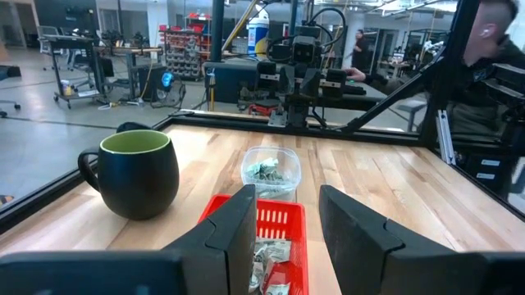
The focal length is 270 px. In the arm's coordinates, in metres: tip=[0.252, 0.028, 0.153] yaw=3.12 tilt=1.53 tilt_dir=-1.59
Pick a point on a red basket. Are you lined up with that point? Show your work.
Red basket: pixel (281, 221)
Spot straight below the gripper: below the picture
Gap right in the picture: about 0.018 m
Gap up in the picture: about 0.159 m
Picture right, in the arm's axes = (cos(yaw), sin(yaw)) = (cos(3.12), sin(3.12)) = (-1.000, 0.022)
Picture up, in the arm's axes = (-sin(yaw), cos(yaw)) = (-0.022, -1.000)
Move = gap right * picture right + gap up * picture up = 0.018 * (-1.000, 0.022) + 0.159 * (-0.022, -1.000) = (-0.021, -0.159) m
Goal = tip + move = (0.252, 0.028) + (-0.021, -0.159) = (0.231, -0.131) m
Distance to move = sqrt((-0.021)^2 + (-0.159)^2) = 0.160 m
Lined up (within 0.02 m)? 0.160 >= 0.02, so no
